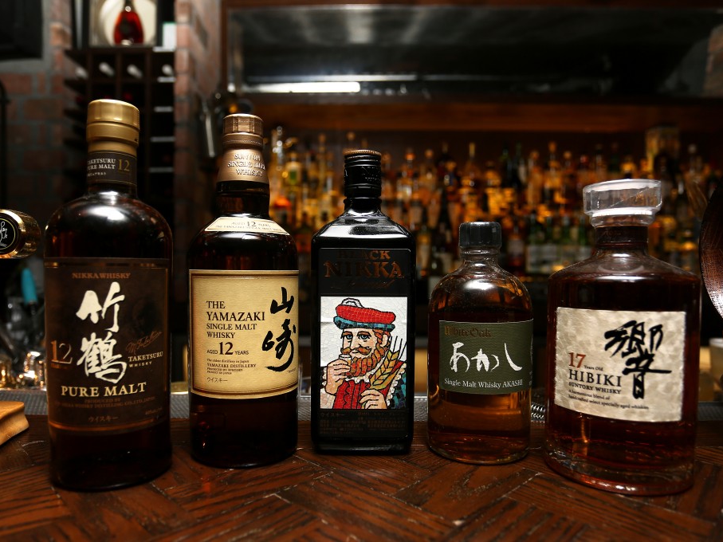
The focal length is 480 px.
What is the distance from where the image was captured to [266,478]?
19.5 inches

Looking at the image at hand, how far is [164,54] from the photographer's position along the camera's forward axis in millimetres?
1732

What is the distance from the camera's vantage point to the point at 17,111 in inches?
72.0

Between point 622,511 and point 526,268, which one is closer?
point 622,511

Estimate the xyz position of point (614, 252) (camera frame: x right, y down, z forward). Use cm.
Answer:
(28, -2, 52)

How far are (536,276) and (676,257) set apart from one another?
0.56 m

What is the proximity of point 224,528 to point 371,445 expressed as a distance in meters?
0.21

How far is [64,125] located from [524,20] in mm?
1787

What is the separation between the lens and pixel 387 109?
5.95 ft

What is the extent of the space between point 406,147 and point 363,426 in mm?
1802

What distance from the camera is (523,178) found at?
7.00 ft

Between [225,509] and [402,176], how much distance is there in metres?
1.82

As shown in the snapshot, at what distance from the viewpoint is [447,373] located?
0.55 m

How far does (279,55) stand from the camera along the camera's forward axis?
6.10 feet

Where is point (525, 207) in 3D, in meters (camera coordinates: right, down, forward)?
(0.73, -0.28, 2.11)

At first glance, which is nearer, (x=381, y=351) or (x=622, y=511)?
(x=622, y=511)

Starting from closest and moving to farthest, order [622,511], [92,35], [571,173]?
[622,511]
[92,35]
[571,173]

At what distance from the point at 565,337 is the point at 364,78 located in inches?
63.0

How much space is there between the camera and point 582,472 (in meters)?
0.49

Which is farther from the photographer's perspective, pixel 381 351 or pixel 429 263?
pixel 429 263

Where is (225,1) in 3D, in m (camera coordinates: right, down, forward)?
(-0.50, -0.99, 1.76)

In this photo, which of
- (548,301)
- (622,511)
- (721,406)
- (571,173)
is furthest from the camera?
(571,173)

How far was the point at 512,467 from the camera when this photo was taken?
0.53 m
